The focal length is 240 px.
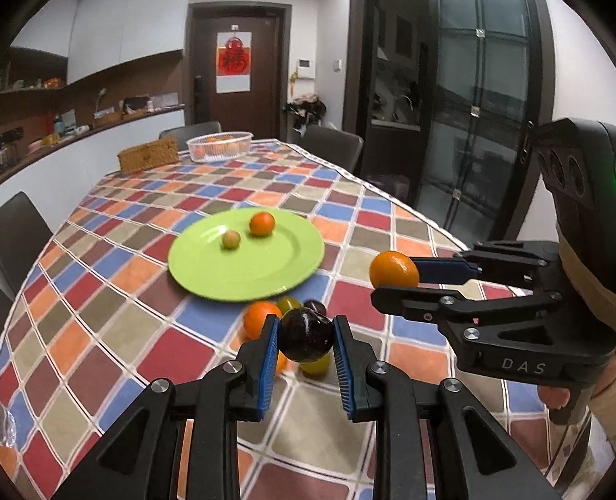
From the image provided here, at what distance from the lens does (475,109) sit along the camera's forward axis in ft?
2.933

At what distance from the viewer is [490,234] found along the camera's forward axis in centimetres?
102.8

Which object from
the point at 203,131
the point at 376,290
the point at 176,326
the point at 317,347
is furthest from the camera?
the point at 203,131

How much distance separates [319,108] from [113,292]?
2.190 meters

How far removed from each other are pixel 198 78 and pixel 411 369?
8.354ft

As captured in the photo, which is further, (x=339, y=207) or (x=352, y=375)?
(x=339, y=207)

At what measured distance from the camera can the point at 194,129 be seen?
3.635 ft

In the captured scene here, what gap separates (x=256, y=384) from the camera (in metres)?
0.071

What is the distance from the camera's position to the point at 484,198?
1.026m

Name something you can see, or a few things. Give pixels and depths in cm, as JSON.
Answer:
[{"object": "dark plum", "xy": [305, 334], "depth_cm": 10.2}]

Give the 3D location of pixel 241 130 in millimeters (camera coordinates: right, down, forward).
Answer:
(-668, -1218, 2189)

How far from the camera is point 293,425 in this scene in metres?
0.158

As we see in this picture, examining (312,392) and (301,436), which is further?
(312,392)

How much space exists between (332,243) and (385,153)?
2.167m

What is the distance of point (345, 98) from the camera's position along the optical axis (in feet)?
5.525

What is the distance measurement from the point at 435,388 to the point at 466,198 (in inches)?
55.12

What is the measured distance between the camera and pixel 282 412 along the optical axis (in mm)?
167

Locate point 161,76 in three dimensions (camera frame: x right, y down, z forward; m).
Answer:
(-1.224, -1.490, 1.385)
